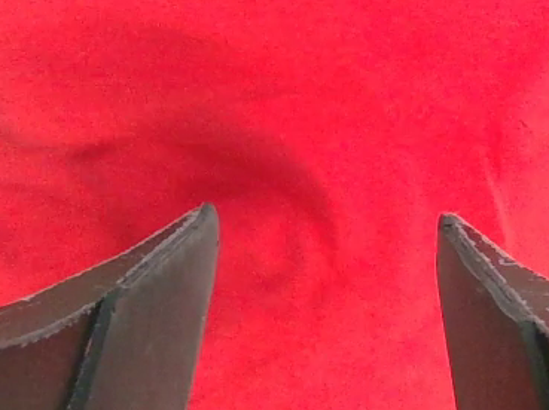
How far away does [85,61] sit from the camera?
0.685 feet

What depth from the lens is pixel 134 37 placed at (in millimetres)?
211

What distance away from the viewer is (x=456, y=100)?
267mm

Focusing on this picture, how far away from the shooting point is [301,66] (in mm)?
238

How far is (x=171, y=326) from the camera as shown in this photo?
0.117 meters

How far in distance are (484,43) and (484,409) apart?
0.686 feet

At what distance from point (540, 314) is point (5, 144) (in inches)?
7.34

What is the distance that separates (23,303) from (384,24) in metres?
0.196

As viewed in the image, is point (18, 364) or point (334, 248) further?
point (334, 248)

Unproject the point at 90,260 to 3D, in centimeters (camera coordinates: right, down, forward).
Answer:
(-7.0, 2.1, 23.6)

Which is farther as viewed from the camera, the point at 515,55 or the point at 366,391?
the point at 366,391

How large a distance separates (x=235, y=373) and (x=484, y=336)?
197mm

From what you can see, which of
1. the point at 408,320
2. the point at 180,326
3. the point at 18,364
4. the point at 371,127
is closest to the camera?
the point at 18,364

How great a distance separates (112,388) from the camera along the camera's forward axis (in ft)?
0.299

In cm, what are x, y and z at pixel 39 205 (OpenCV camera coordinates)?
(-8.4, 0.0, 22.2)

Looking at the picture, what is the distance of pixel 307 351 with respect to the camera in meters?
0.286

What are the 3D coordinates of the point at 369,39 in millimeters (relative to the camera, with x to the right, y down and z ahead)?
(41, -71, 244)

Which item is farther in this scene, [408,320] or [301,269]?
[408,320]

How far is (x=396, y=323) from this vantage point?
0.985 feet

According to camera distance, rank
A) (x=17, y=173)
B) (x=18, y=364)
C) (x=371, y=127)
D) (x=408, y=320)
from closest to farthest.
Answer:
1. (x=18, y=364)
2. (x=17, y=173)
3. (x=371, y=127)
4. (x=408, y=320)

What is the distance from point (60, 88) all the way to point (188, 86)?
4.4 cm

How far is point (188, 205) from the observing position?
0.241 metres

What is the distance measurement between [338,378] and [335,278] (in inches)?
2.26
